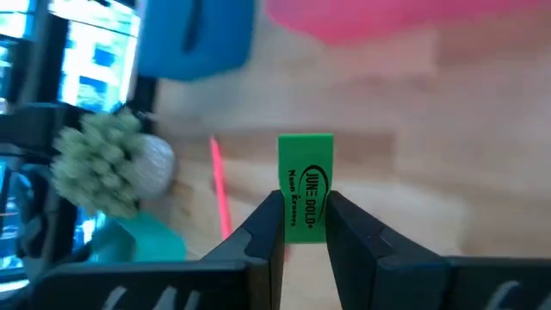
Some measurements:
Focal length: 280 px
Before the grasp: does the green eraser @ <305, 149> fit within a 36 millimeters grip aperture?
yes
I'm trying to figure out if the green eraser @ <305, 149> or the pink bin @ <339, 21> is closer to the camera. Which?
the green eraser
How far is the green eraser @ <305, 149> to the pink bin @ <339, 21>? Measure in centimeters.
20.7 centimeters
